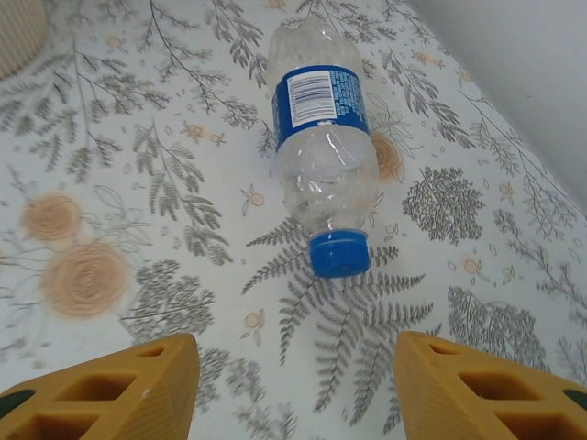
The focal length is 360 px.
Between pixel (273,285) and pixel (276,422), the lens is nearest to pixel (276,422).
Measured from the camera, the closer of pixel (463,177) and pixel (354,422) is pixel (354,422).
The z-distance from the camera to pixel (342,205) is 188 mm.
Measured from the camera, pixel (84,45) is 252 mm away.
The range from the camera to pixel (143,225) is 208 mm.
